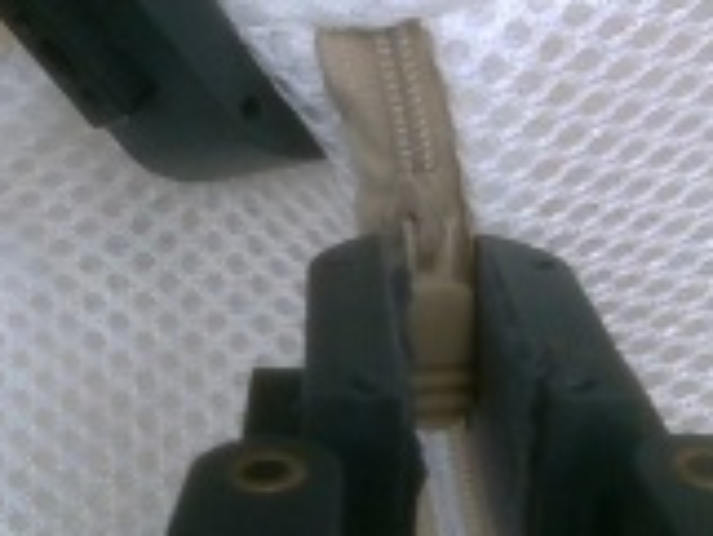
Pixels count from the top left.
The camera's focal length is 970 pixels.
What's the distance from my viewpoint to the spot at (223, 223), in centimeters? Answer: 12.8 cm
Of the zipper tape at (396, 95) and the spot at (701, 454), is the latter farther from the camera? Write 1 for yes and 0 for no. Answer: 0
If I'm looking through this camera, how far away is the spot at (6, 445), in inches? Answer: 5.3 in
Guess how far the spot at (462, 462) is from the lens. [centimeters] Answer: 9.9 cm
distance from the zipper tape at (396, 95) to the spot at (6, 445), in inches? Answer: 3.1 in
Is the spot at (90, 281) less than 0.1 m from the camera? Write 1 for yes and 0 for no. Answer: 0
